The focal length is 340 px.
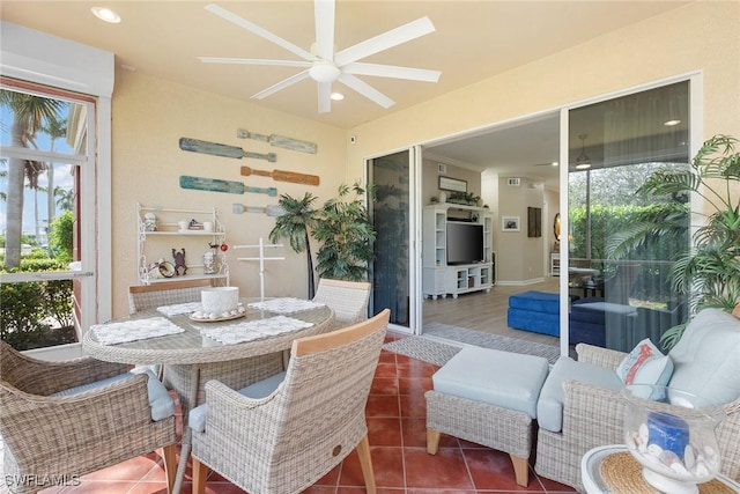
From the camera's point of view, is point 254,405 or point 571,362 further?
point 571,362

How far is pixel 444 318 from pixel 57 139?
15.7 ft

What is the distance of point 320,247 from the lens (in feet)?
15.6

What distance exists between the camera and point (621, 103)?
2645 mm

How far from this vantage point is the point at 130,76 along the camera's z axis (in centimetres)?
324

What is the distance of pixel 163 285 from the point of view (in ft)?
8.07

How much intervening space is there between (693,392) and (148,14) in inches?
146

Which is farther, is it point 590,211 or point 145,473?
point 590,211

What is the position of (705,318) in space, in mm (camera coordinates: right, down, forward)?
(1533, 327, 1541)

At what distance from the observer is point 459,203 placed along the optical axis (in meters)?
6.93

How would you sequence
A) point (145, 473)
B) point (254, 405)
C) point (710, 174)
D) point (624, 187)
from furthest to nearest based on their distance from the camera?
point (624, 187) > point (710, 174) > point (145, 473) > point (254, 405)

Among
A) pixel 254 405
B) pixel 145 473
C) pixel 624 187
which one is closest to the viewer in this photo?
pixel 254 405

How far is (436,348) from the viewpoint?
143 inches

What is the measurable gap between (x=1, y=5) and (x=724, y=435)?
4.55 meters

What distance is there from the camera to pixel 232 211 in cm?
395

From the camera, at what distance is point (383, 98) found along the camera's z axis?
8.43 ft

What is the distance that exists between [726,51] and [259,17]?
10.4 ft

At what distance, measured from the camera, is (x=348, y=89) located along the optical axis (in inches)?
142

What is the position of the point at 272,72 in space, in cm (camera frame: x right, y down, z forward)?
(-95, -170, 329)

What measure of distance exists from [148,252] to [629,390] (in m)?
3.85

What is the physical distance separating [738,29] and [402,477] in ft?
11.1

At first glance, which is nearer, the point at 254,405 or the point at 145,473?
the point at 254,405

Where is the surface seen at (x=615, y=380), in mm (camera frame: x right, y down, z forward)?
(1272, 688, 1748)
